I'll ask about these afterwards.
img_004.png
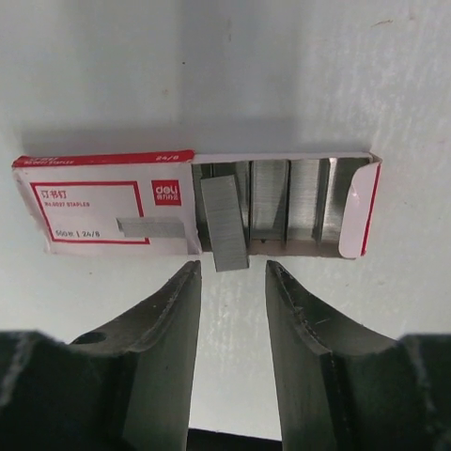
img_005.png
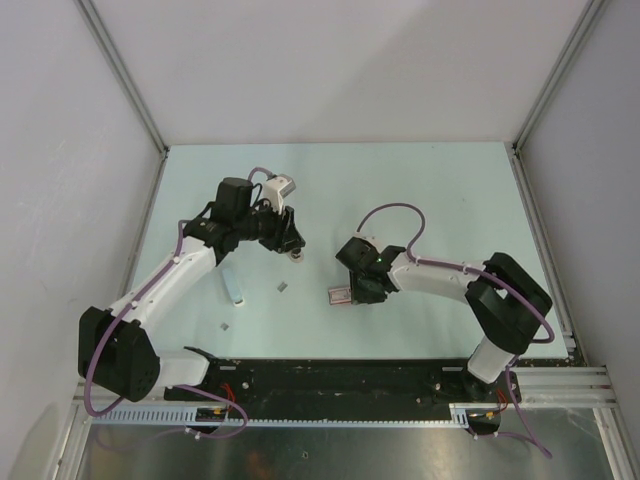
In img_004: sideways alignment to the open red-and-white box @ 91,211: left by 5 cm
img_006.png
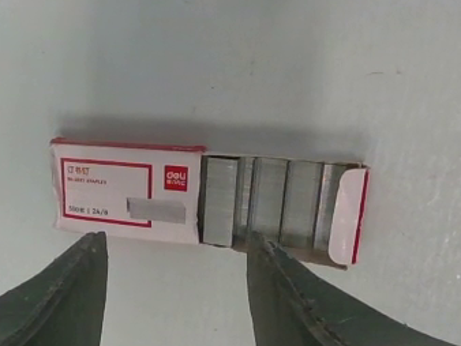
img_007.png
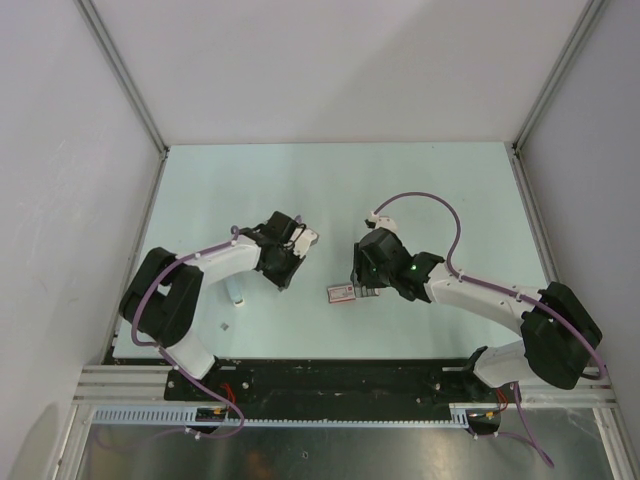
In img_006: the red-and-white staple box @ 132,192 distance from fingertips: 7 cm
